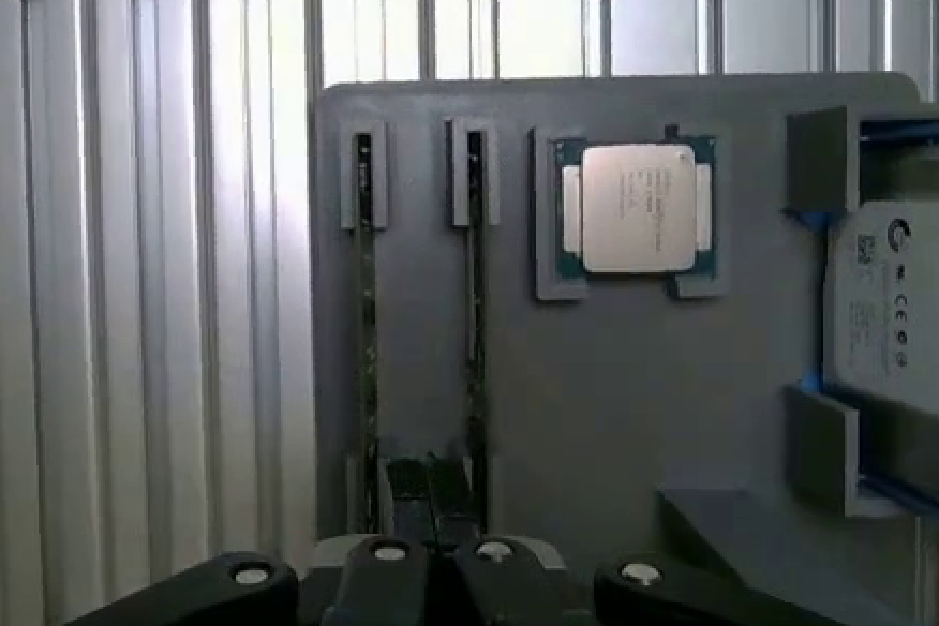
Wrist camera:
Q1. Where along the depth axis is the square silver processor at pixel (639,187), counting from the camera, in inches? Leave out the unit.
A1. 10.8

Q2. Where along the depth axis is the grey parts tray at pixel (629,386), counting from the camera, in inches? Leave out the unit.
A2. 11.4

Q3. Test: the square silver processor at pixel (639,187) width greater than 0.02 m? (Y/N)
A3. Y.

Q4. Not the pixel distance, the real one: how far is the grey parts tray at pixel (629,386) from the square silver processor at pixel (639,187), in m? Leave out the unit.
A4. 0.070

